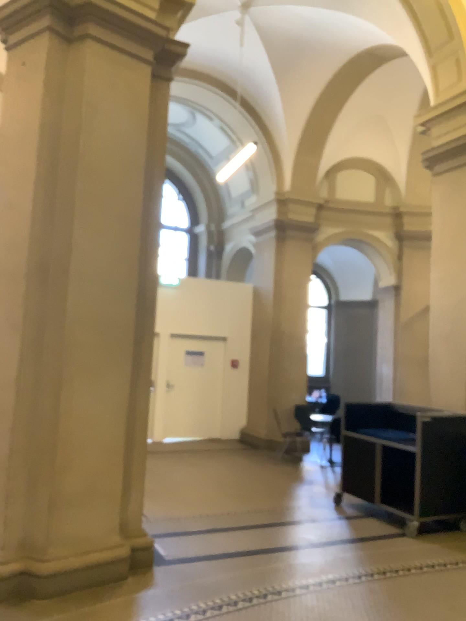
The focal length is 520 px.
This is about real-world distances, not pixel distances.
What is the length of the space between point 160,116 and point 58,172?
107 centimetres

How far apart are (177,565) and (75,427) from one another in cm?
135

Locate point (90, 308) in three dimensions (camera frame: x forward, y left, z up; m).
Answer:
(3.83, 1.04, -0.03)

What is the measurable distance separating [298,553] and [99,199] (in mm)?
3284

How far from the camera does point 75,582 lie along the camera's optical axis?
3.56 meters

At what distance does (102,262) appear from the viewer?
3908mm

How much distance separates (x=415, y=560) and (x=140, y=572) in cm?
226

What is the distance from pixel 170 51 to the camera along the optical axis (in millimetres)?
4355

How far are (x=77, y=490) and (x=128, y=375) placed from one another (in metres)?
0.88

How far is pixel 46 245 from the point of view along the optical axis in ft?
12.4

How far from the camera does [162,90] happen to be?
4.44 meters

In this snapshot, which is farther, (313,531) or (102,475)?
(313,531)

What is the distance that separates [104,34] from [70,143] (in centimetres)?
90

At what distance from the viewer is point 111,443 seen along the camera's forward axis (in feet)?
12.8

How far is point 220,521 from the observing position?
4918mm

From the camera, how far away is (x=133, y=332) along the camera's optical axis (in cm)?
401

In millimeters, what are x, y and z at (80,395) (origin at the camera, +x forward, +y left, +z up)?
(3762, 1091, -659)

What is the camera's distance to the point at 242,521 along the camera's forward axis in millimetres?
4969

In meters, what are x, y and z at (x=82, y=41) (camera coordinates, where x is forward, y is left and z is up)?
(3.88, 1.11, 1.94)
